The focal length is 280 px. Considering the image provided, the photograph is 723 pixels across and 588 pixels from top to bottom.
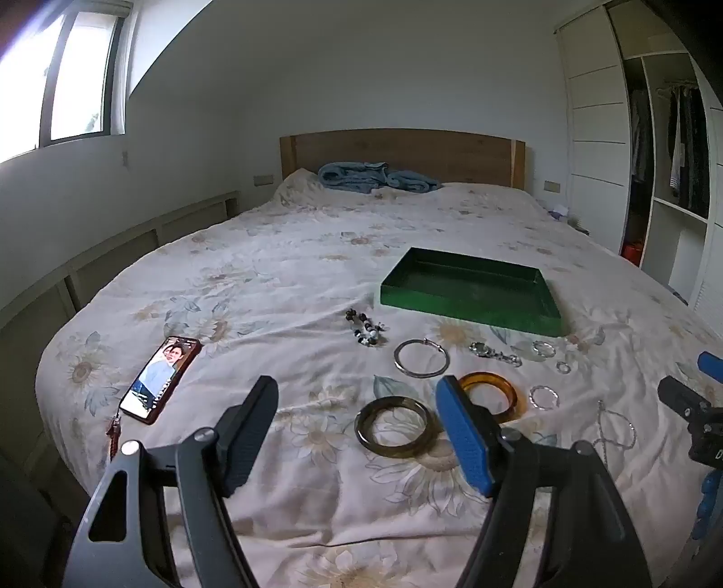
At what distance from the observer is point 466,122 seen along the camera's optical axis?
5.242 feet

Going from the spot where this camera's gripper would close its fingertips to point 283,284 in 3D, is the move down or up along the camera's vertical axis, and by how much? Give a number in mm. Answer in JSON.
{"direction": "up", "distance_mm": 74}

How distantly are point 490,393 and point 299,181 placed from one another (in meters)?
1.674

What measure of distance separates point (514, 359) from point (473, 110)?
6.697ft

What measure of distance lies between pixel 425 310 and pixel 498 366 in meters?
0.150

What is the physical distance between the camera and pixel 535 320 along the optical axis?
35.3cm

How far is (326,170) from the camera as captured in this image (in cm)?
152.4

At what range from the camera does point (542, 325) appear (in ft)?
1.151

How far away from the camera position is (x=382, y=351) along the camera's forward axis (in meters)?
0.353

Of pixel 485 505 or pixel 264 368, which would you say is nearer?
pixel 485 505

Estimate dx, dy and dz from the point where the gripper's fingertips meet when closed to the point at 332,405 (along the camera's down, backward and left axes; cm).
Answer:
(7.2, -15.0, 2.7)

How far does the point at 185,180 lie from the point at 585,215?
287.1cm

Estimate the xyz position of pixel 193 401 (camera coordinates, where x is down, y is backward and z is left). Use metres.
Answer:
(0.117, -0.278, 0.199)

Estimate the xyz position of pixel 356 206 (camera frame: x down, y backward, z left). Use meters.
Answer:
(-0.503, -1.368, 0.010)

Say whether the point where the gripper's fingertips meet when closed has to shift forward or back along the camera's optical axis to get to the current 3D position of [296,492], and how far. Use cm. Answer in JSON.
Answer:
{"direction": "forward", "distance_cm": 6.5}

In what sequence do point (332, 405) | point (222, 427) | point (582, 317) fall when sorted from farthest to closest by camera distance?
point (582, 317) > point (332, 405) > point (222, 427)

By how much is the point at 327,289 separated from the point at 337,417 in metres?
0.276

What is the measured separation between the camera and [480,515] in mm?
161

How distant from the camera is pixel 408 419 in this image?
10.14 inches

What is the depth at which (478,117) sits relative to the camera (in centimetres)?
156.7

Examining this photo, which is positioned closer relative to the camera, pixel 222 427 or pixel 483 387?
pixel 222 427

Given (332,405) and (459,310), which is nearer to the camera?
(332,405)

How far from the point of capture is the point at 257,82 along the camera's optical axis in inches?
62.86

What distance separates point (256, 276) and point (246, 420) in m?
0.541

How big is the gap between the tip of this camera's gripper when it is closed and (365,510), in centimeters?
14.6

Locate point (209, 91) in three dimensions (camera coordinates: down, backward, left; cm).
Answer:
(-156.1, -136.2, 108.6)

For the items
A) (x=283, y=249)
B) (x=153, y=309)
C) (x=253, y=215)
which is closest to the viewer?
(x=153, y=309)
